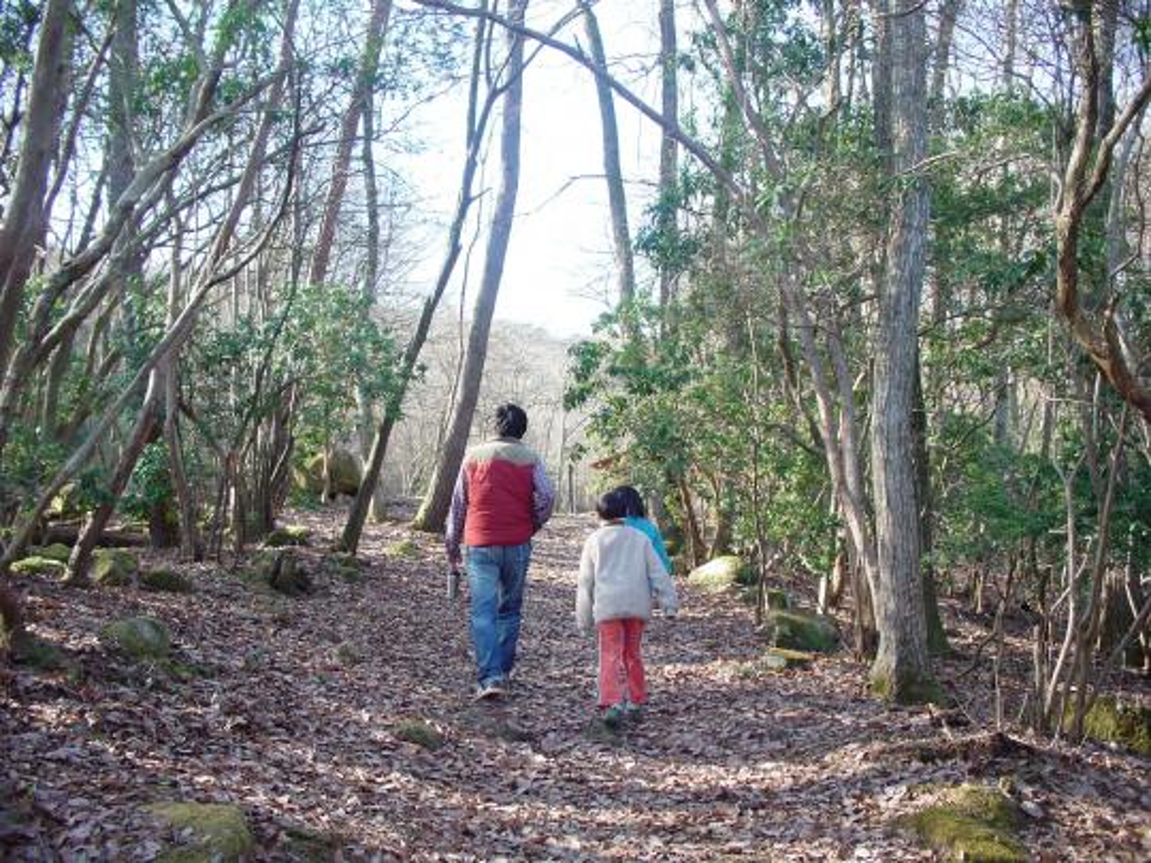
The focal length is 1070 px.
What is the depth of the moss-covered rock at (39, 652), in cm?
619.1
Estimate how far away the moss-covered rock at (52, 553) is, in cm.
1040.6
